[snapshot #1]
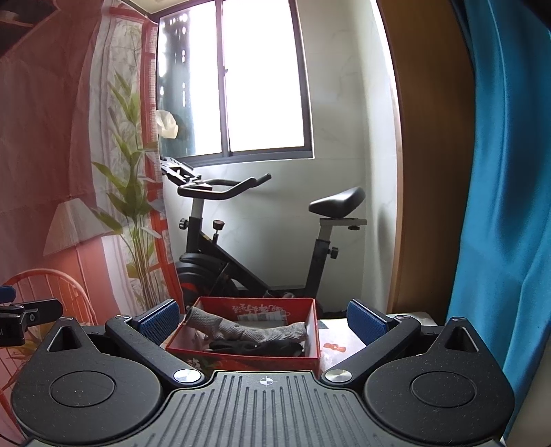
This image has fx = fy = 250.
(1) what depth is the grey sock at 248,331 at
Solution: Looking through the camera, the grey sock at 248,331 is about 55.3 centimetres away.
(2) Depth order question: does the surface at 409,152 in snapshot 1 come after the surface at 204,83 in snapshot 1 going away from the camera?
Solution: no
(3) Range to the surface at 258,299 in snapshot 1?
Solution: The distance from the camera to the surface at 258,299 in snapshot 1 is 64.9 centimetres.
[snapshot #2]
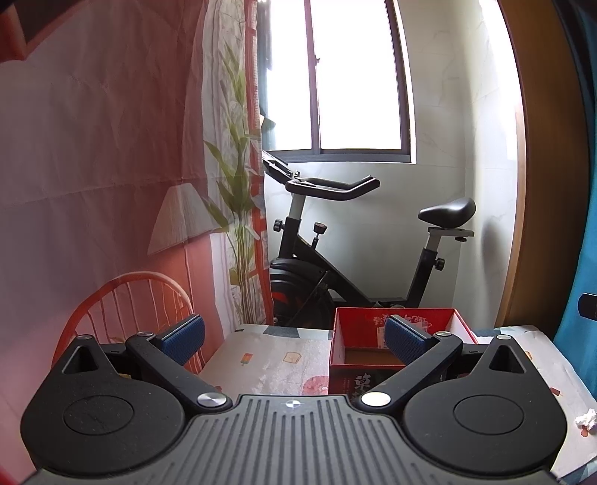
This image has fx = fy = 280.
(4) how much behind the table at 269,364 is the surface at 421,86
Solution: From the camera, the surface at 421,86 is more distant than the table at 269,364 by 44.3 centimetres.
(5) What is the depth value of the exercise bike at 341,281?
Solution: The z-distance from the camera to the exercise bike at 341,281 is 116.0 centimetres.
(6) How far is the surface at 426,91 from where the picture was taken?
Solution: Seen from the camera, the surface at 426,91 lies at a depth of 109.0 centimetres.
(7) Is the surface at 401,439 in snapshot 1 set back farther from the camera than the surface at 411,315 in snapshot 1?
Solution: no
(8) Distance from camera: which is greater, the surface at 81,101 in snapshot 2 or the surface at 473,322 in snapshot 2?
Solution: Ranking the surface at 81,101 in snapshot 2 and the surface at 473,322 in snapshot 2 by depth, the farther comes out as the surface at 473,322 in snapshot 2.
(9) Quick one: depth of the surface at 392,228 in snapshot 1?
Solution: The surface at 392,228 in snapshot 1 lies at roughly 81.2 centimetres from the camera.
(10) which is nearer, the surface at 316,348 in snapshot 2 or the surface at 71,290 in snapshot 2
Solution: Weighing the surface at 316,348 in snapshot 2 against the surface at 71,290 in snapshot 2 for camera distance, the nearer is the surface at 71,290 in snapshot 2.
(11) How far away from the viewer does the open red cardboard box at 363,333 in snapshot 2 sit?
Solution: The open red cardboard box at 363,333 in snapshot 2 lies at roughly 65.4 centimetres from the camera.
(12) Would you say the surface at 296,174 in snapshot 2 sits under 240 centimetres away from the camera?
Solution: yes
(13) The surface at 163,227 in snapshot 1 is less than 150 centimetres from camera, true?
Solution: yes
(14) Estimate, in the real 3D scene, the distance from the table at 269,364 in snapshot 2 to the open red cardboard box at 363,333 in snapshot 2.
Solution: The table at 269,364 in snapshot 2 and the open red cardboard box at 363,333 in snapshot 2 sit about 24.6 centimetres from each other.
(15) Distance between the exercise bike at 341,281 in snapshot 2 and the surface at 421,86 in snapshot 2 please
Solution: Between the exercise bike at 341,281 in snapshot 2 and the surface at 421,86 in snapshot 2, the distance is 103.2 centimetres.
